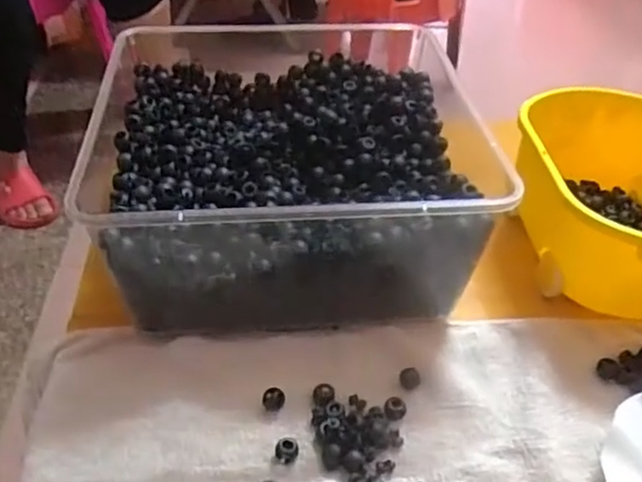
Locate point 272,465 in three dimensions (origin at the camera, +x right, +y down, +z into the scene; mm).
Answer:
(-32, 150, 434)

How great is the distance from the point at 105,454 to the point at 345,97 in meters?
0.37

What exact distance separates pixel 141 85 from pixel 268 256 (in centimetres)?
25.0

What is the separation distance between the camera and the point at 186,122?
58.8 centimetres

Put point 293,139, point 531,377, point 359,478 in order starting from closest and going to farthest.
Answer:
point 359,478 < point 531,377 < point 293,139

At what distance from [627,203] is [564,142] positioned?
3.59 inches

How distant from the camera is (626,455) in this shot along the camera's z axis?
43.0 cm

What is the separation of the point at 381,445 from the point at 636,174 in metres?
0.39

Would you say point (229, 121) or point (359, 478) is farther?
point (229, 121)

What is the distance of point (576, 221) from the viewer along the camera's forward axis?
0.51 meters

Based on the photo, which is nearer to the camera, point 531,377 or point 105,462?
point 105,462

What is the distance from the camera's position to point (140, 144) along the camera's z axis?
55.0 centimetres

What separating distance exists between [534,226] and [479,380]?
16.0 cm

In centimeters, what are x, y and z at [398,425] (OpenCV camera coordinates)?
(5.5, 13.0, 45.8)

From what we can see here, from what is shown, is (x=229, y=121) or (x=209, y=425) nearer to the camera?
(x=209, y=425)

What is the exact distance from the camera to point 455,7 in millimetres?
1749

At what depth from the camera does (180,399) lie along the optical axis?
472 millimetres

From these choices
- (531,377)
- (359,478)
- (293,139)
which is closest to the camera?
(359,478)

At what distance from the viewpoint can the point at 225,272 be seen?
469 millimetres

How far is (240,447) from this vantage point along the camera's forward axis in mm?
445

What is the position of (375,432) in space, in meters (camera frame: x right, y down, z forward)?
(0.037, 0.128, 0.435)

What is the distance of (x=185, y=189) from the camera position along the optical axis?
518 mm

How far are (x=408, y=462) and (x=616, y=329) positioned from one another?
221 mm
